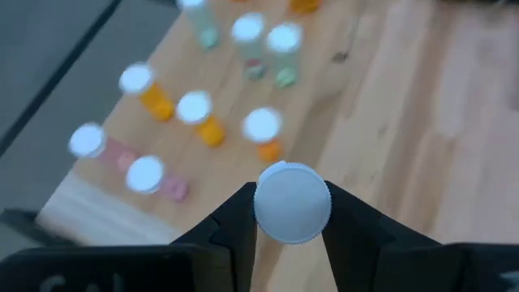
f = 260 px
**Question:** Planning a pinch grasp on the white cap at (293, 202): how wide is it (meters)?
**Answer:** I'd estimate 0.026m.

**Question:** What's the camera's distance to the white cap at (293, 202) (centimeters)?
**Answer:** Depth: 8.8cm.

